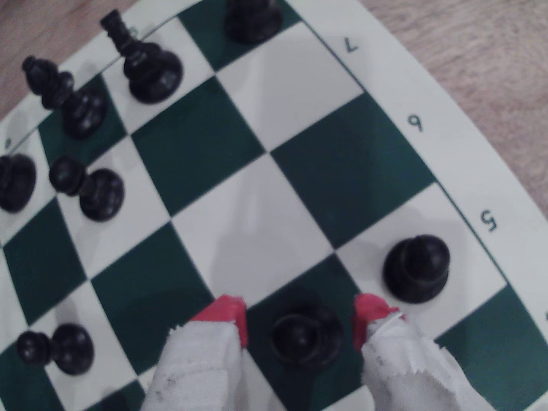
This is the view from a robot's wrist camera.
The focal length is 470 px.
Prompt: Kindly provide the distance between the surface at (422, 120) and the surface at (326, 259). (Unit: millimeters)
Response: The distance is about 53 mm.

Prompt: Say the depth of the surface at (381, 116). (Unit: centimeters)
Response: Roughly 14.3 cm from the viewpoint.

